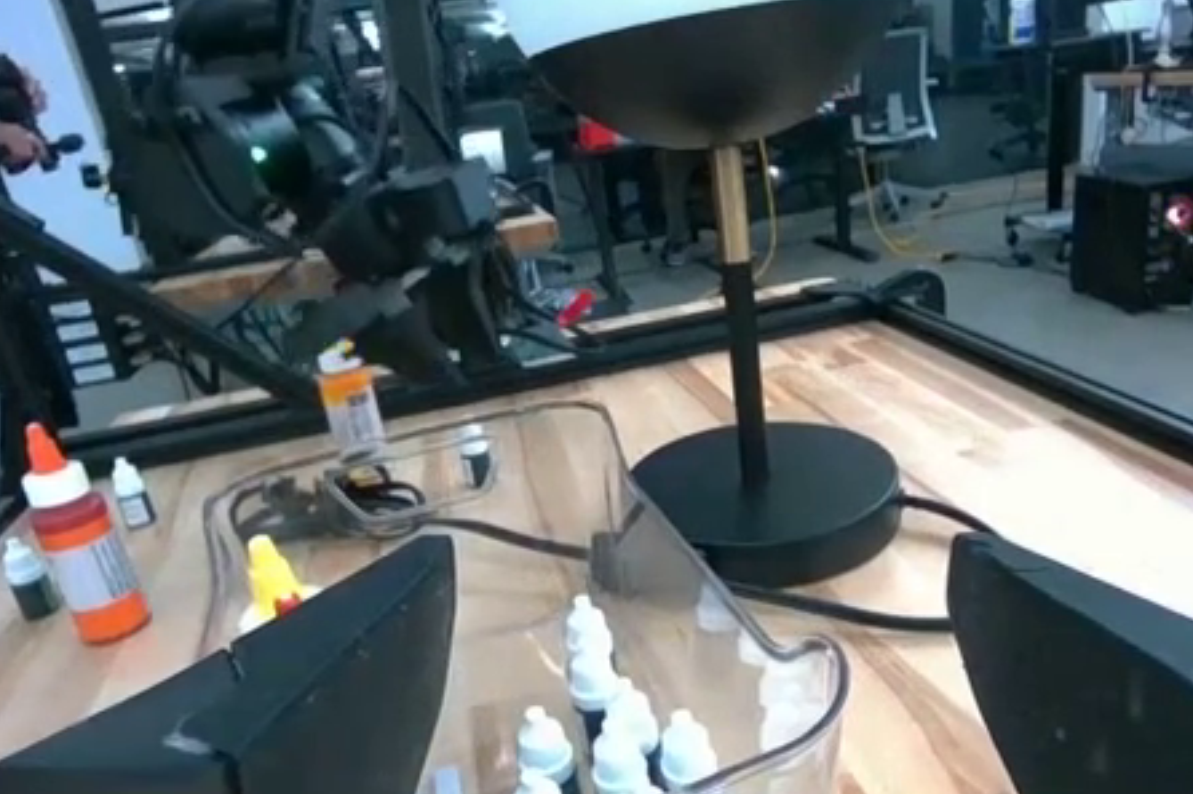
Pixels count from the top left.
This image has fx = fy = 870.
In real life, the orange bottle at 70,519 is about 12.0 cm long.
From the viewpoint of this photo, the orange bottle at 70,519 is 43.8 cm away.
